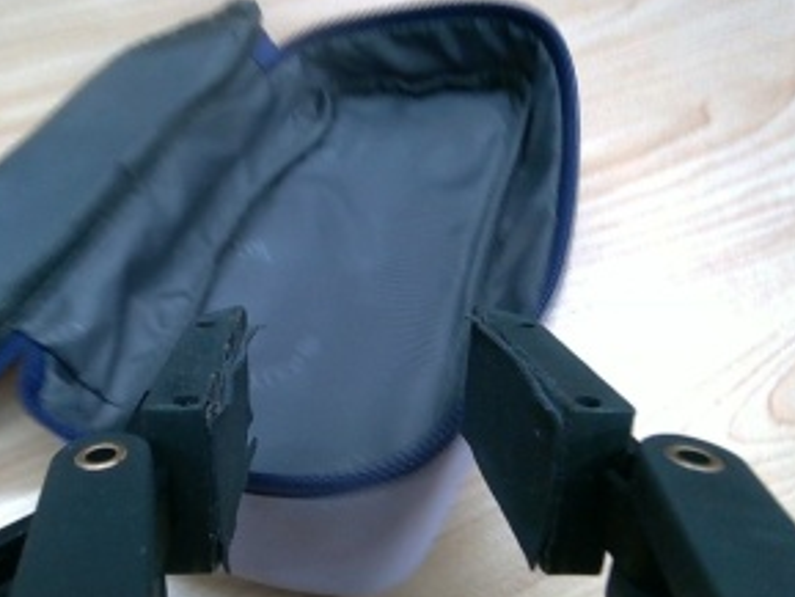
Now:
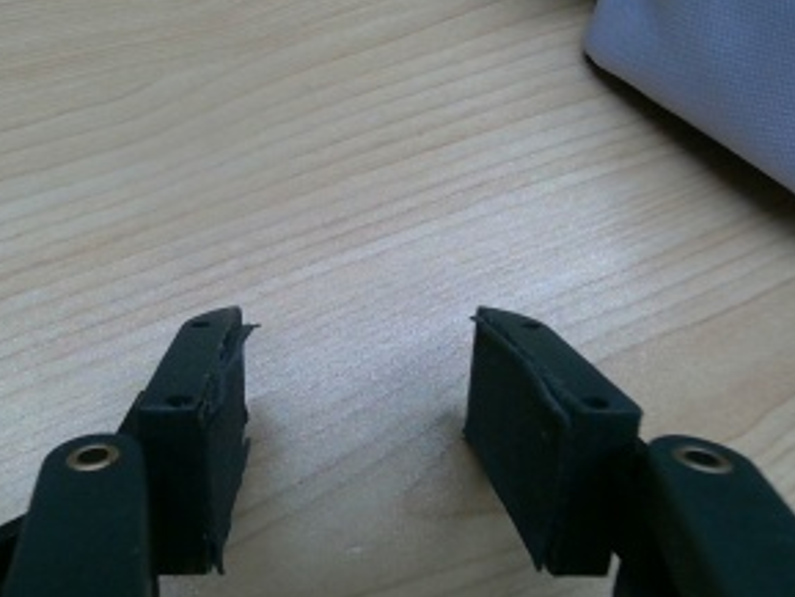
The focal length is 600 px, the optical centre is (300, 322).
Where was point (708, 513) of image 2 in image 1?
on the gripper
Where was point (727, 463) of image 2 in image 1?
on the gripper
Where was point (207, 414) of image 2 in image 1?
on the gripper
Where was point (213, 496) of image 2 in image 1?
on the gripper
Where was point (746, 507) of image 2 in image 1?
on the gripper
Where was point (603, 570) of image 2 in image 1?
on the gripper
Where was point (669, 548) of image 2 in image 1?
on the gripper
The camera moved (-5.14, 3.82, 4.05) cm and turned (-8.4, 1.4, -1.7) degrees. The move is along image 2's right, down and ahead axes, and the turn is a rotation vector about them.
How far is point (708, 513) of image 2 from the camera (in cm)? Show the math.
In image 1: it moves with the camera, so can't triangulate
Estimated depth ≈ 5.6 cm
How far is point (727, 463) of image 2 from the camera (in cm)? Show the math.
In image 1: it moves with the camera, so can't triangulate
Estimated depth ≈ 6.3 cm
